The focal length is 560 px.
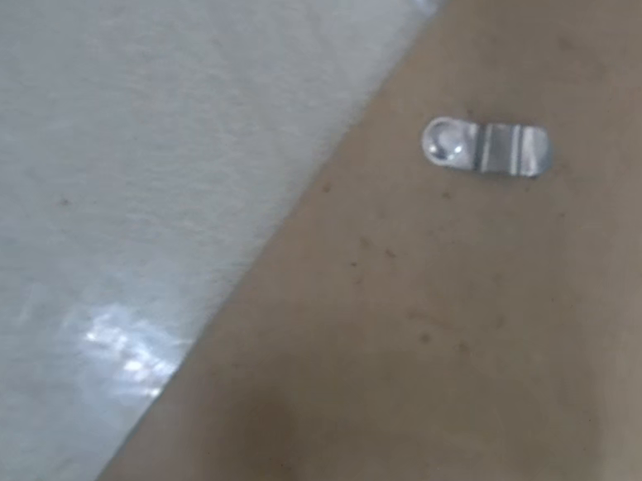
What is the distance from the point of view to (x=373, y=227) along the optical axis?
0.309 feet

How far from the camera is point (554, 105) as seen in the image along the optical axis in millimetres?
90

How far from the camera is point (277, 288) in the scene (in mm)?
96

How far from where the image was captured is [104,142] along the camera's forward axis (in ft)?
0.311

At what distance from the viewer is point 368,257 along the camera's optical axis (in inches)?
3.73

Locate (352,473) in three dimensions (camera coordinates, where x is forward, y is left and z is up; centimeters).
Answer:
(9.9, -0.6, -3.8)

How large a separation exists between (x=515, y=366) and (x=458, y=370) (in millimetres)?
11

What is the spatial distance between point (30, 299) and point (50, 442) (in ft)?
0.071

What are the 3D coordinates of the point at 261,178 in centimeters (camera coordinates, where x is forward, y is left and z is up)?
(9.4, 0.8, 0.9)

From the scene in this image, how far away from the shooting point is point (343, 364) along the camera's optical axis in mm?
97

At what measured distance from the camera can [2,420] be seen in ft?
0.330

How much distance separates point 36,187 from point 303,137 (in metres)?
0.039

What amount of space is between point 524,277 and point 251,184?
0.048m

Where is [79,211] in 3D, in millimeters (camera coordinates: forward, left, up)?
(96, 34, 4)

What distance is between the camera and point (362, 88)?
9.2cm

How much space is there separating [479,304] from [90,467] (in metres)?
0.068

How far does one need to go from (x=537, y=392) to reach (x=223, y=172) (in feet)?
0.213

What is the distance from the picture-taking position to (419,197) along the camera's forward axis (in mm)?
93
